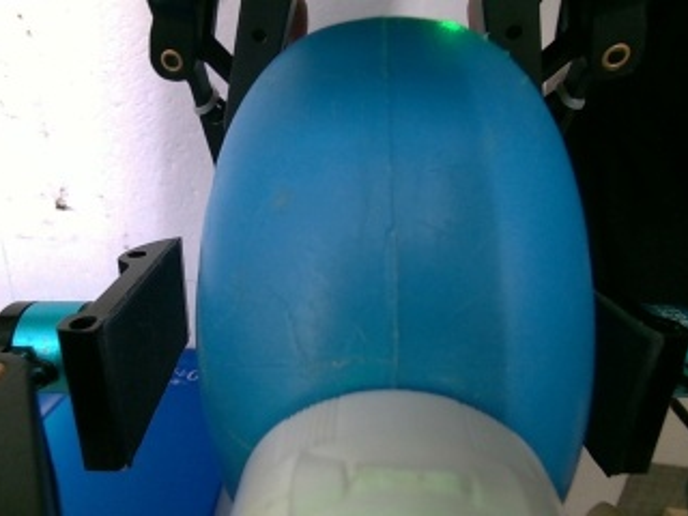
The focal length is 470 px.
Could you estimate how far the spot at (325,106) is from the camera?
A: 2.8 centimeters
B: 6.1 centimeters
B
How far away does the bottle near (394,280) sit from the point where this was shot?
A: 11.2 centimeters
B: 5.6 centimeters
B
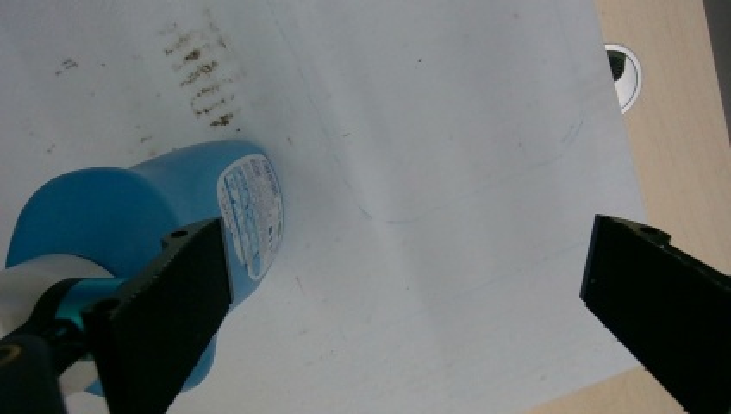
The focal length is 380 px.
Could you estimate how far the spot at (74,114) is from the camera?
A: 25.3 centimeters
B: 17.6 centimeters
A
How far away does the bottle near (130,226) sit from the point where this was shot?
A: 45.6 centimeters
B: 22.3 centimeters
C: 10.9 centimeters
C
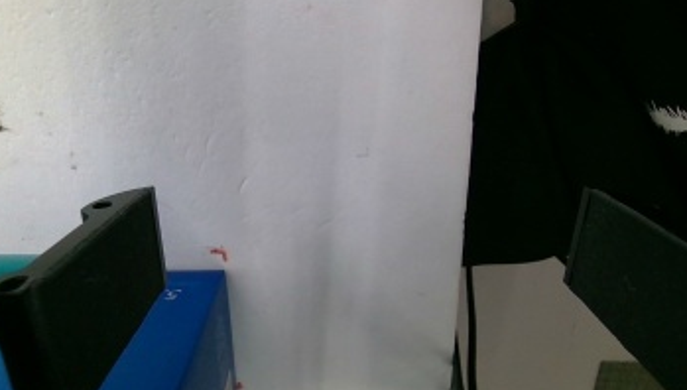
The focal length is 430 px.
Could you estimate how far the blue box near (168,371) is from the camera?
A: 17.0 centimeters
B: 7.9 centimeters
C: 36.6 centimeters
A
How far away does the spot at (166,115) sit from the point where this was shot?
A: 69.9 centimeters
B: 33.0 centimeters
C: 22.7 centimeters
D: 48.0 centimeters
C
